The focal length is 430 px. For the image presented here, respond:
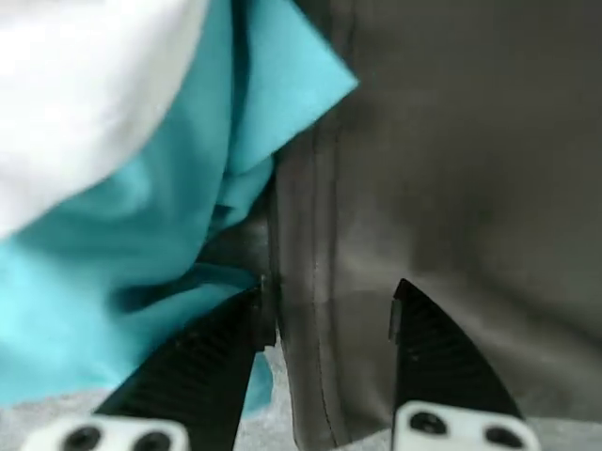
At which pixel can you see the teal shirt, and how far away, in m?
(113, 281), 0.101 m

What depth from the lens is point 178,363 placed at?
0.093m

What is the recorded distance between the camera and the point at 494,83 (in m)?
0.125

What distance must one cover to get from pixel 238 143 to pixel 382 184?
5.1 cm

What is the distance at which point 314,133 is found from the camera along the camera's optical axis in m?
0.129

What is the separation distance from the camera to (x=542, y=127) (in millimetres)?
130

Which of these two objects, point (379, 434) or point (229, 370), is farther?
point (379, 434)

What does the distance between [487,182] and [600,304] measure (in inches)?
2.39

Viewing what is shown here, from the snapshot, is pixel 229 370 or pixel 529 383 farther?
pixel 529 383

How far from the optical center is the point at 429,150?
13.4 centimetres

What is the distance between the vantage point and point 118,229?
0.098 meters

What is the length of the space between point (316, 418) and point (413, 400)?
104mm

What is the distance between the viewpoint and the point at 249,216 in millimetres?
139

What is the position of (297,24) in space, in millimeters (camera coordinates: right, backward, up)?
(1, -91, 42)

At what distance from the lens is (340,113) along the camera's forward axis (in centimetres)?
12.8

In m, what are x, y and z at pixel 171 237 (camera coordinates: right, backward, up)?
(-0.031, -0.110, -0.004)

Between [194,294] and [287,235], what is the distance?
36 millimetres

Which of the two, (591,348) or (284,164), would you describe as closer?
(284,164)
